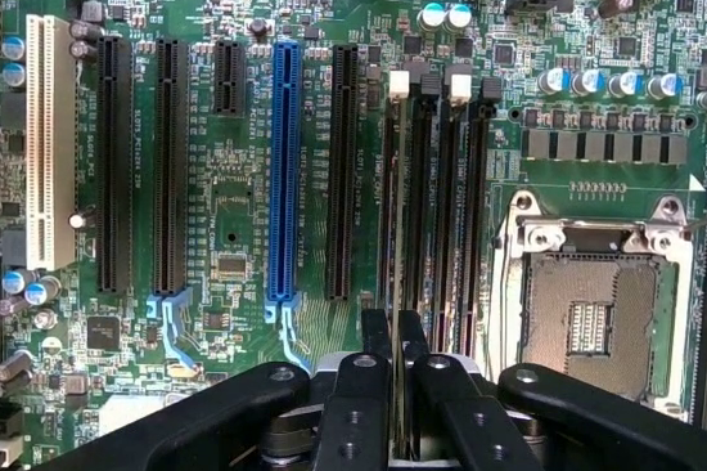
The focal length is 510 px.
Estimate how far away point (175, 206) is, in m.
0.179
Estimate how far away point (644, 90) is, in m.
0.187
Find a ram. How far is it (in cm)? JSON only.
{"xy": [399, 207], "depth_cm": 18.6}
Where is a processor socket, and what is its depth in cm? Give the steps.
Location: (590, 312)
Opposite edges: (488, 299), (689, 308)
Size in pixels = √((689 - 488)² + (308 - 299)²) = 201 px
Real size ≈ 7.8 cm
Distance from the camera = focal length · real size / size in pixels = 510 · 7.8 / 201 = 19.8 cm
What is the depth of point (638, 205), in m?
0.189
